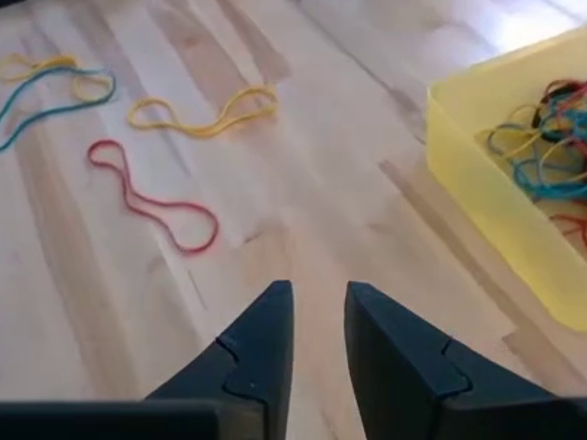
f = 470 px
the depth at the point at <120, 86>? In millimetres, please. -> 443 millimetres.
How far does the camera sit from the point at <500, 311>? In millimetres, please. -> 306 millimetres.
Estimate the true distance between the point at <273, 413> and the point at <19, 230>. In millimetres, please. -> 361 millimetres.
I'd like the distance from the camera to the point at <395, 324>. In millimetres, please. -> 82 millimetres.
